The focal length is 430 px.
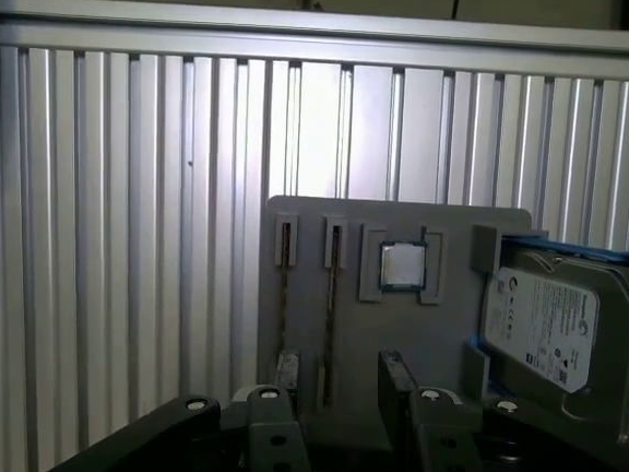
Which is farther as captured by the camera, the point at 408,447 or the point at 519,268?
the point at 519,268

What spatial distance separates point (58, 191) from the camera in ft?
1.060

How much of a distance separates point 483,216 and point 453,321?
0.085 meters

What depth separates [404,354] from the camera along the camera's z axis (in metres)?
0.337

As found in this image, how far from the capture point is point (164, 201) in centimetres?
32.8

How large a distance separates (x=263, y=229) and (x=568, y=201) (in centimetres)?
24.2

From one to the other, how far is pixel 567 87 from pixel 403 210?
6.32 inches

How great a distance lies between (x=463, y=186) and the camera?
338 millimetres

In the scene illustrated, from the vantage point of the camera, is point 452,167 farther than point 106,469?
Yes

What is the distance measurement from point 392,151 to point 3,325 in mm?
332

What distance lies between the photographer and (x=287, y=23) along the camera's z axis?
0.319 m

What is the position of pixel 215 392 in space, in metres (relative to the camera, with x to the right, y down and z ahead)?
(-0.079, 0.125, 0.340)

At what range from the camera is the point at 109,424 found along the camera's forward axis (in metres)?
0.338

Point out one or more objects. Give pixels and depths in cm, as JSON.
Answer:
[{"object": "bench", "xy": [123, 252], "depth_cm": 32.9}, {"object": "ram", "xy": [330, 307], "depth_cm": 32.8}, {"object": "grey tray", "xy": [450, 229], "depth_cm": 33.1}, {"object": "processor chip", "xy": [403, 264], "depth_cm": 32.1}]

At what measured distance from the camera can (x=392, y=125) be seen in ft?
1.089

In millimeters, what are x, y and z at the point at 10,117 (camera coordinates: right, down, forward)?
(-227, -88, 317)

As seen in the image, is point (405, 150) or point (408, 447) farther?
point (405, 150)

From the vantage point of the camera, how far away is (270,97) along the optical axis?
326 mm
